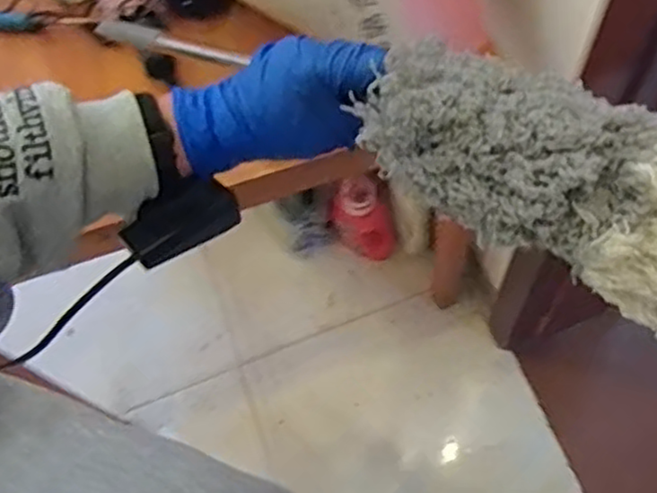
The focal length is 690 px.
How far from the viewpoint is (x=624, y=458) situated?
1.164 m

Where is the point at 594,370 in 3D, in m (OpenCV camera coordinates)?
(0.487, 0.225, 1.222)

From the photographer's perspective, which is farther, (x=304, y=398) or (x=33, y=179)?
(x=304, y=398)

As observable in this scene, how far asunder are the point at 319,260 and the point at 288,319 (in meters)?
0.129

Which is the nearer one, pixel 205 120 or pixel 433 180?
pixel 433 180

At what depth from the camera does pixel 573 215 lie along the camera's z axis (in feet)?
1.009

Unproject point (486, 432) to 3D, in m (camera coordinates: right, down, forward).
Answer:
(0.293, 0.340, 1.262)

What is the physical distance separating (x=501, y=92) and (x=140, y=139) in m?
0.203

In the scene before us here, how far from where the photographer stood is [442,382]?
4.294 feet

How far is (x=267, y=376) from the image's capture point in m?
1.341

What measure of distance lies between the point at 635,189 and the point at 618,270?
1.50 inches

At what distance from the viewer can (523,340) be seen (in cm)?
128.6

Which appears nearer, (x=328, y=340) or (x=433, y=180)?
(x=433, y=180)

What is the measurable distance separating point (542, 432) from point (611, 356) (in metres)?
0.186

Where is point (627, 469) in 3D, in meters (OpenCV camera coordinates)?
(0.516, 0.381, 1.155)

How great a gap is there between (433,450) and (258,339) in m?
0.390

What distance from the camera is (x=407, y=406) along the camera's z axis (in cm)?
130.7

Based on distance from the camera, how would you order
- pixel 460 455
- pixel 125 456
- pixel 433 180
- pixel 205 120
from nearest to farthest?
pixel 125 456 < pixel 433 180 < pixel 205 120 < pixel 460 455

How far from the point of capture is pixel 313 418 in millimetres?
1314

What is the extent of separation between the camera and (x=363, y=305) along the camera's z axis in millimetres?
1372

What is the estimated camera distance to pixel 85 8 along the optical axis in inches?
31.72

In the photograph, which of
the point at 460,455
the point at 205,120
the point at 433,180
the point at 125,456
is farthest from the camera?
the point at 460,455

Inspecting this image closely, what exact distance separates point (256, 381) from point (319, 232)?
1.001ft
